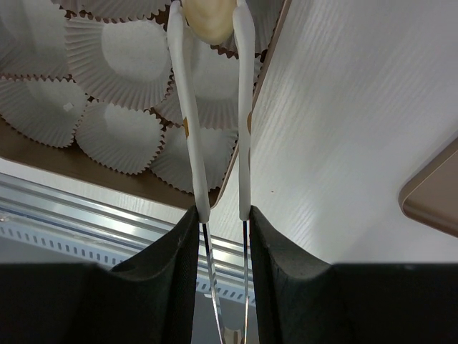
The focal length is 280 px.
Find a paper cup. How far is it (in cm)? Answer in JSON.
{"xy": [122, 137], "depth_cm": 23.3}
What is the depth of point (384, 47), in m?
0.183
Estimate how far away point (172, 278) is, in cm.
6.5
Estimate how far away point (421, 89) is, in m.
0.196
